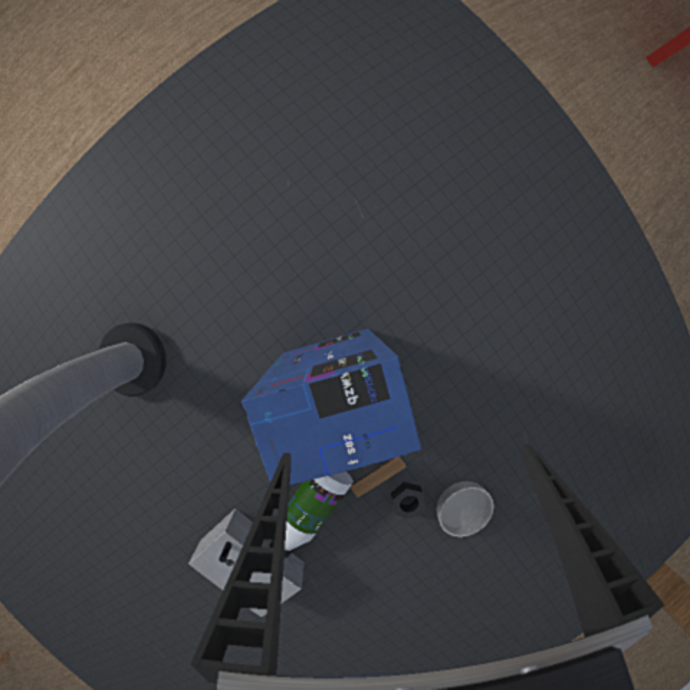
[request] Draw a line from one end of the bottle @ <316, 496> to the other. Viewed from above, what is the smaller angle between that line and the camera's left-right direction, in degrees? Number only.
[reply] 59
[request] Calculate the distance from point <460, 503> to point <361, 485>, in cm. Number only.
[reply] 13.5
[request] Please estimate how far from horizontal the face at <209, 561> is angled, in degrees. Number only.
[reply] 0
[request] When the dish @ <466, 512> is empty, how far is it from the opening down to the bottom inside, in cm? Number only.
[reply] 1.7
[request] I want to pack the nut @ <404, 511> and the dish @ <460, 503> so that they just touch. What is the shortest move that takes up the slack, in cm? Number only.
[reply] 1.9
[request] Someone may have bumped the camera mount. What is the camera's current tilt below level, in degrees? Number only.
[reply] 83
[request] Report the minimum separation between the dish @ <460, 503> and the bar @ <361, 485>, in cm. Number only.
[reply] 6.5
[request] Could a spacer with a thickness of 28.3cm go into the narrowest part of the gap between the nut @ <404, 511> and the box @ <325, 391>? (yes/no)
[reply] No.
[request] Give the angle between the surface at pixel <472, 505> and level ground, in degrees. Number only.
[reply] 0
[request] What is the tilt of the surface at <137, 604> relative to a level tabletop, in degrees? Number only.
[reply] 0
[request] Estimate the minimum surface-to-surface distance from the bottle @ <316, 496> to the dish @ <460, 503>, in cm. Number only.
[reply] 11.9
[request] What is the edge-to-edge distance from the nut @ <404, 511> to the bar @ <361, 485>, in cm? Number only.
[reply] 1.7
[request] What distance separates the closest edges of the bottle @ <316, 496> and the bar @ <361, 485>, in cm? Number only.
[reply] 1.4
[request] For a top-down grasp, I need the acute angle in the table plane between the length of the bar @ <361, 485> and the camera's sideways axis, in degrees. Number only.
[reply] 35
